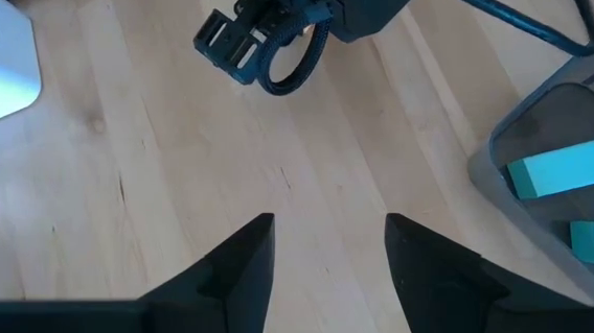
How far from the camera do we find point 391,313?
28.4 centimetres

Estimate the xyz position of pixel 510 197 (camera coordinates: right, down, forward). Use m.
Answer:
(0.168, 0.025, 0.265)

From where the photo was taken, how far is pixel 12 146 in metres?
0.38

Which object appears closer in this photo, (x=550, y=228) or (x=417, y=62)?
(x=550, y=228)

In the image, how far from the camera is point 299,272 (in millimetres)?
302

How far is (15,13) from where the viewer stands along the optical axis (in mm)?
380

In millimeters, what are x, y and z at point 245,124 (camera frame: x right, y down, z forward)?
(-51, -41, 333)

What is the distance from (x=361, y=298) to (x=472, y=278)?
0.25 meters

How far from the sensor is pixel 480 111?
29.7cm

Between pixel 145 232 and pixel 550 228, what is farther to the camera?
pixel 145 232

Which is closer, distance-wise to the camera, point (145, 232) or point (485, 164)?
point (485, 164)

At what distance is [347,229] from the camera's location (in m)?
0.30

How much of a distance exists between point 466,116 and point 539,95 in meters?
0.06

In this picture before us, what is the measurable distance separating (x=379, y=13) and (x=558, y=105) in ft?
0.71

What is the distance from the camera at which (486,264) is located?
69mm

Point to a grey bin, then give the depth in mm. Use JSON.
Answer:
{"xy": [505, 140], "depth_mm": 287}

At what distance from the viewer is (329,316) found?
292 millimetres

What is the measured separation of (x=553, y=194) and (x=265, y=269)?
0.935 feet
